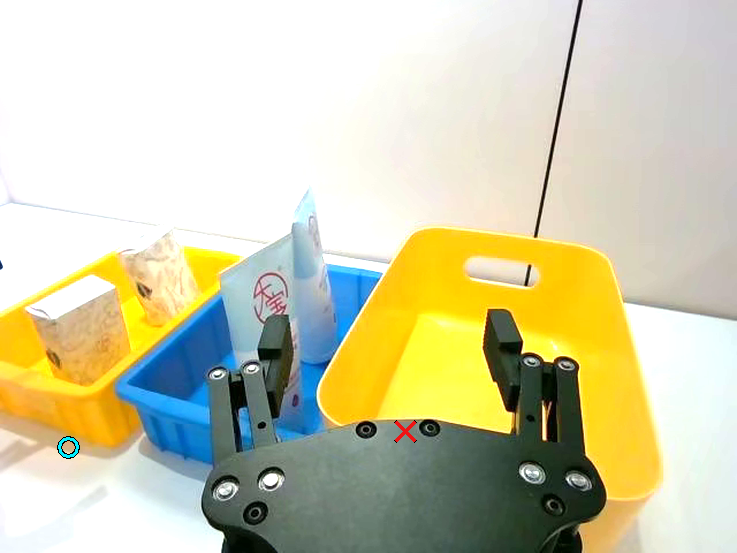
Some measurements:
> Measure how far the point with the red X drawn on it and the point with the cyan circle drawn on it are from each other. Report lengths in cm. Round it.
38
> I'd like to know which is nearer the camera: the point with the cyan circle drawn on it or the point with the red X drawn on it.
point with the red X drawn on it
